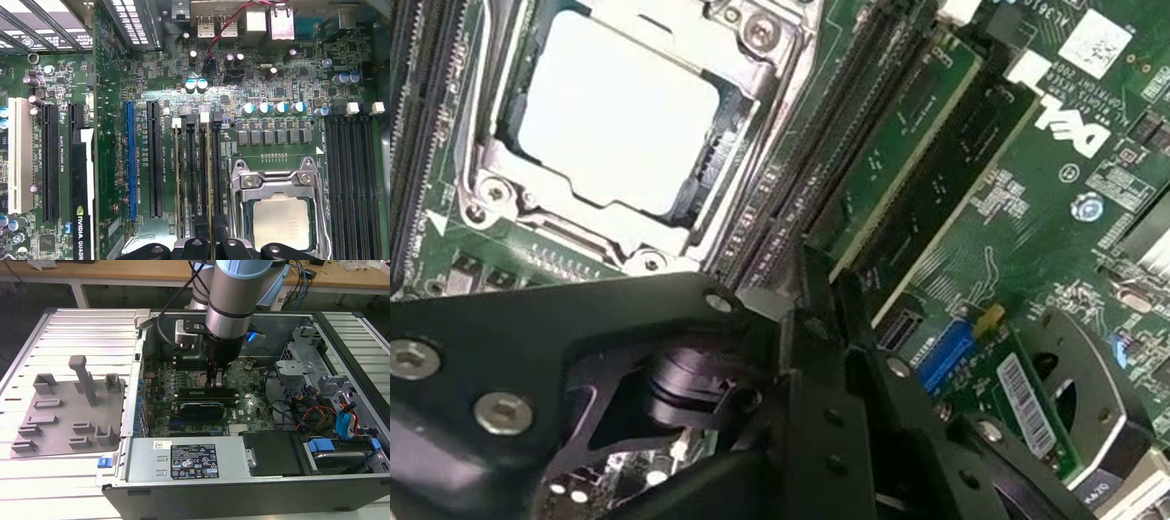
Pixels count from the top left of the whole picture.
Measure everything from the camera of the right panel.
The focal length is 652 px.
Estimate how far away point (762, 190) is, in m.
0.175
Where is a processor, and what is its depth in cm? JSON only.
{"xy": [615, 102], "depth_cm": 15.9}
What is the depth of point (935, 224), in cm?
15.1
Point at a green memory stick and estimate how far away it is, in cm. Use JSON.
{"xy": [905, 137], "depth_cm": 15.3}
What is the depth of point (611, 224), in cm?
17.9
